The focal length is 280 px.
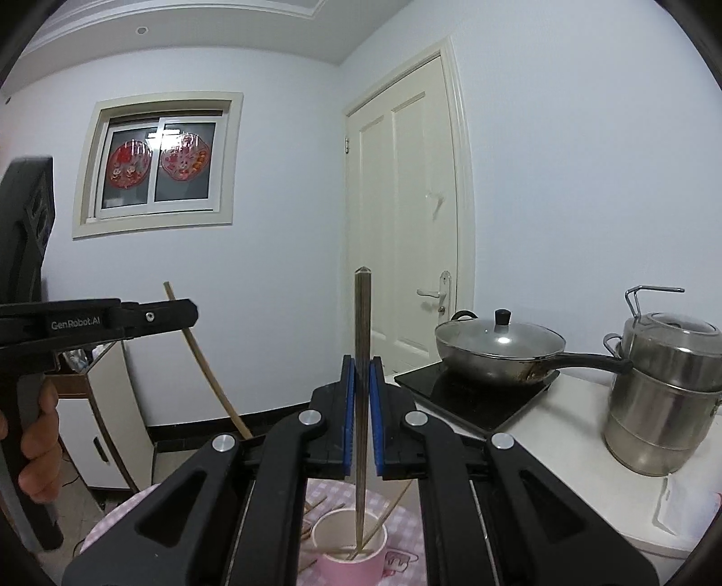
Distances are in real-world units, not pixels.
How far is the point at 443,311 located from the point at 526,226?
461mm

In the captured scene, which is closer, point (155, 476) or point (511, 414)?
point (511, 414)

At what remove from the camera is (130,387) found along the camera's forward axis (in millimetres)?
1063

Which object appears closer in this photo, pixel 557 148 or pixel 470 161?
pixel 557 148

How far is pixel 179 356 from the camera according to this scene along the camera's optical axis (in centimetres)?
132.1

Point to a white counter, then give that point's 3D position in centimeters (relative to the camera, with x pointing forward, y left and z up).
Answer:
(564, 419), at (42.4, -43.0, -26.2)

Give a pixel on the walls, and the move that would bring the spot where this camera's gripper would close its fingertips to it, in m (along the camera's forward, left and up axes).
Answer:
[280, 270], offset (1.447, 0.458, 0.174)

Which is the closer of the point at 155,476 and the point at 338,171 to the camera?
the point at 155,476

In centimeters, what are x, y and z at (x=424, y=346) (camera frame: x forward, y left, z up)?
(116.5, -28.1, -22.3)

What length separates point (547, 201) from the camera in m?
0.644

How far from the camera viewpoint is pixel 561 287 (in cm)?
63.8

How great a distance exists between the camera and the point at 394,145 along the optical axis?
121.7 cm

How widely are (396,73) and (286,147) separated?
784 millimetres

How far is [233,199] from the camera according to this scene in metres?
1.395

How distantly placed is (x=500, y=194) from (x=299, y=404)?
5.441ft

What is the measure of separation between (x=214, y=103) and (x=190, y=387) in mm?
1724

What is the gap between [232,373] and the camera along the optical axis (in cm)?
149.2

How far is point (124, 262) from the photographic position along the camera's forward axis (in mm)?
1115

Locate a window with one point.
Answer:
(158,162)

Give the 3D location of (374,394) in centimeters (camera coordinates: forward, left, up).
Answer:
(9.3, -0.5, -3.5)
